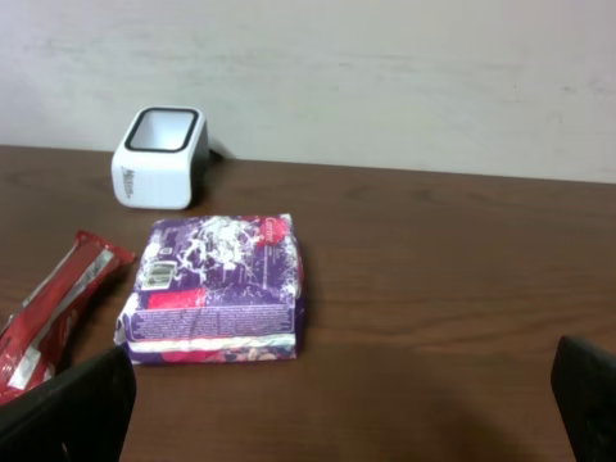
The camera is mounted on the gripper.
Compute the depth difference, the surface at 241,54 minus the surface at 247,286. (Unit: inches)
10.2in
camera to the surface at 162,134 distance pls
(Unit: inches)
19.5in
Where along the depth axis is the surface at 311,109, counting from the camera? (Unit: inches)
22.5in
